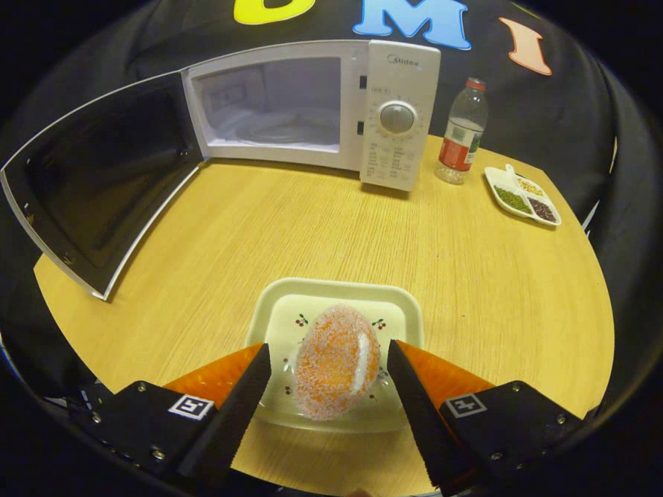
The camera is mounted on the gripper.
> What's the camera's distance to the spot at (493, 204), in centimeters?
Roughly 33.2 cm from the viewpoint.
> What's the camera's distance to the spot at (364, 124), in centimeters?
Roughly 25.8 cm from the viewpoint.
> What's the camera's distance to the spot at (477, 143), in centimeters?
Roughly 29.5 cm from the viewpoint.
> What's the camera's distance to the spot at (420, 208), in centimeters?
Roughly 31.9 cm from the viewpoint.
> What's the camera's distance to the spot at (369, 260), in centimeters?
Roughly 25.8 cm from the viewpoint.
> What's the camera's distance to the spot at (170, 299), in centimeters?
Roughly 21.6 cm from the viewpoint.
